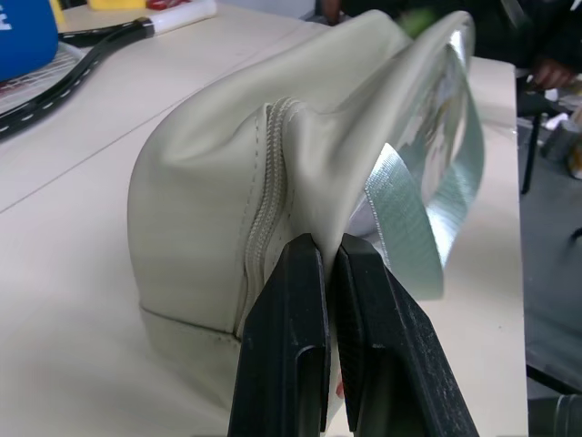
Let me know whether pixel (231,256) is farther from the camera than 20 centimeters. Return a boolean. False
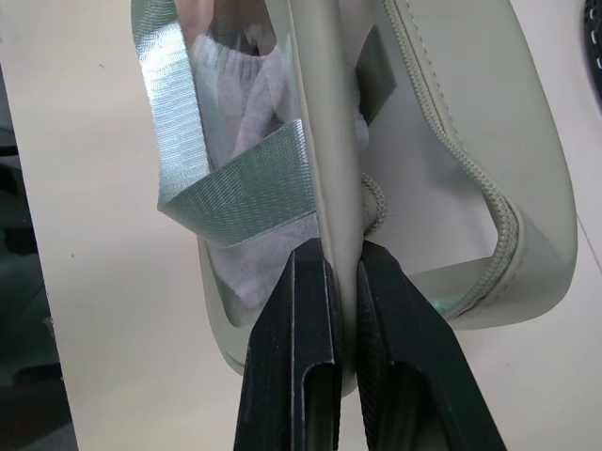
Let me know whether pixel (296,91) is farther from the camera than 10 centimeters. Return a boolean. False
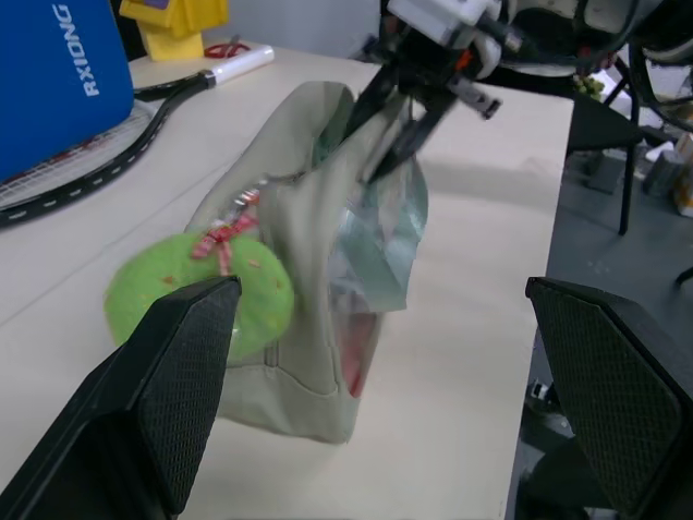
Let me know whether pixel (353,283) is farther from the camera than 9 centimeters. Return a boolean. True
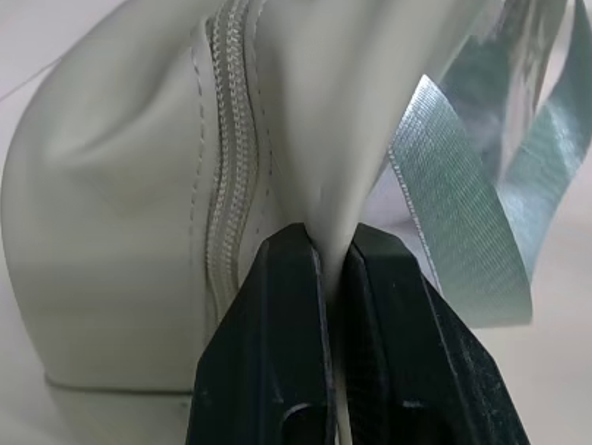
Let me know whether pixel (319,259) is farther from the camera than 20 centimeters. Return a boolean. False
